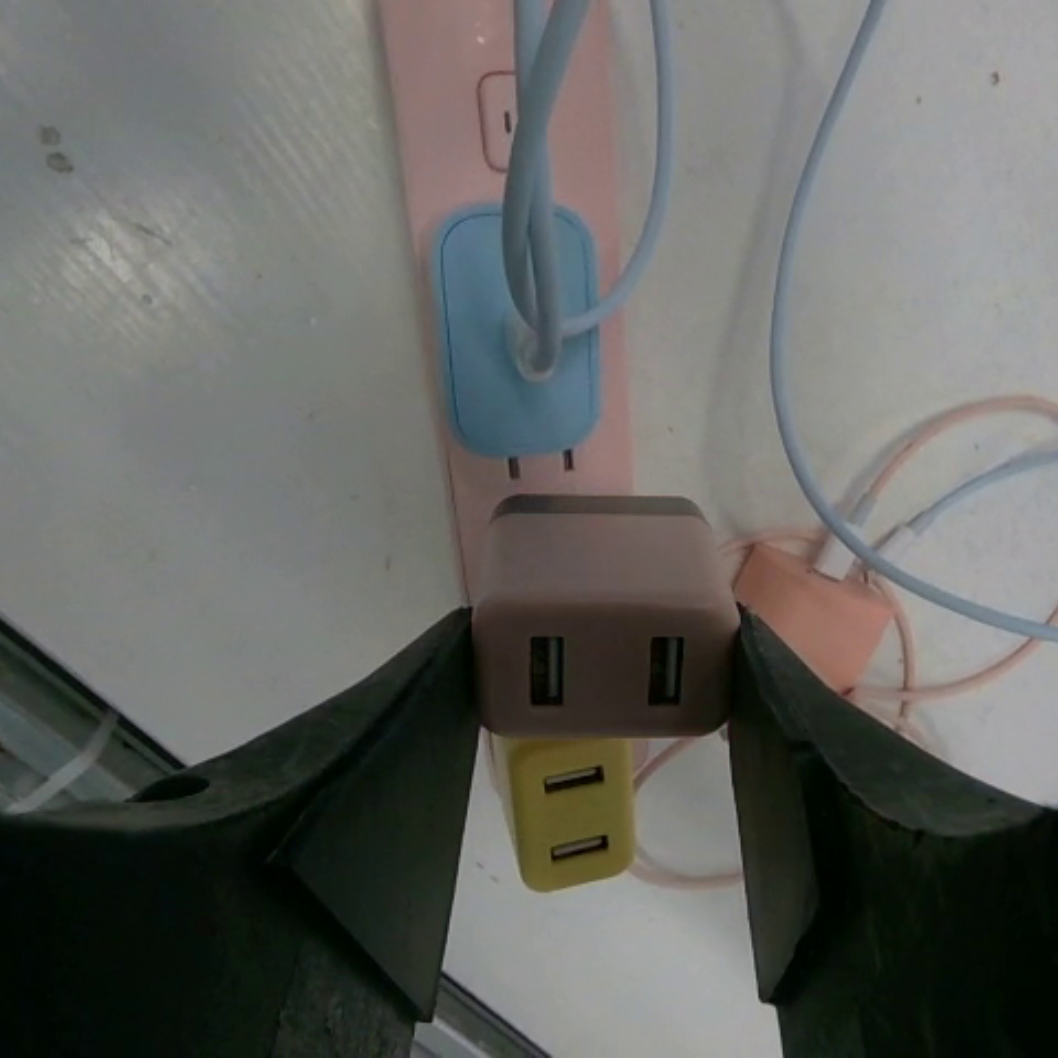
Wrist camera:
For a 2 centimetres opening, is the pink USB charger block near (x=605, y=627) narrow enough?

No

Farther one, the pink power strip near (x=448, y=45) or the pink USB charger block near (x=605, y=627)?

The pink power strip

